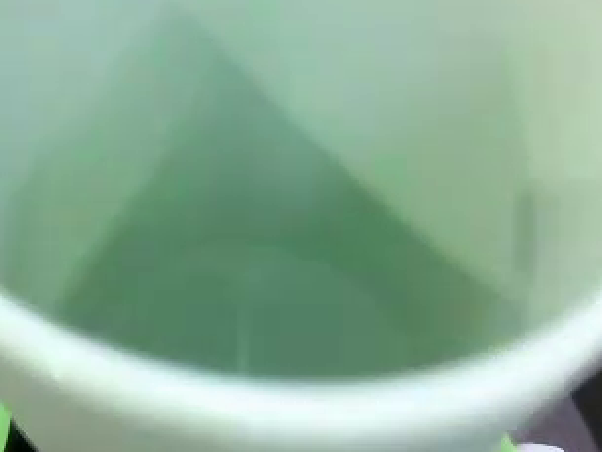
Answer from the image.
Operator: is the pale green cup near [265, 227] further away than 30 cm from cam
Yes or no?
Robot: no
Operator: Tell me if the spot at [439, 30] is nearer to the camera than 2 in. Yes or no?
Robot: no
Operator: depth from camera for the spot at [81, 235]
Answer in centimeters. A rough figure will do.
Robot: around 12 cm
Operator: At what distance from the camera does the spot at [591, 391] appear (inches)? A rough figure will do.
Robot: around 9 in
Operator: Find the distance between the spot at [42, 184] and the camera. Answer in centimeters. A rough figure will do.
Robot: around 11 cm
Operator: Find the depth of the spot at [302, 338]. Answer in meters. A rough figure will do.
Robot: around 0.15 m
